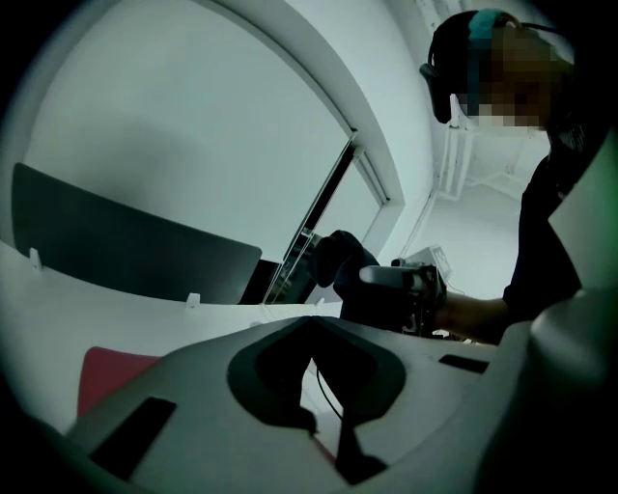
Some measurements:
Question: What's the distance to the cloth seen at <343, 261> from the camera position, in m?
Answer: 0.183 m

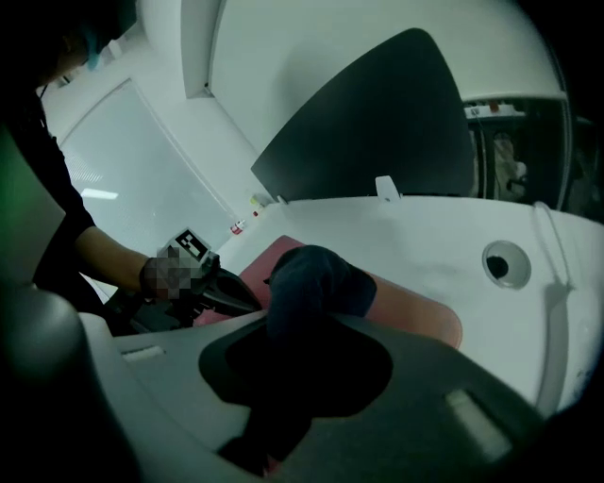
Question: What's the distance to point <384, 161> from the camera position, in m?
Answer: 0.215 m

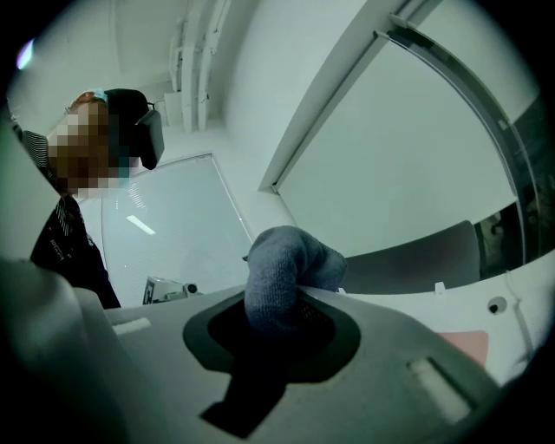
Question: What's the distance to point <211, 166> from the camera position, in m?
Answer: 1.144 m

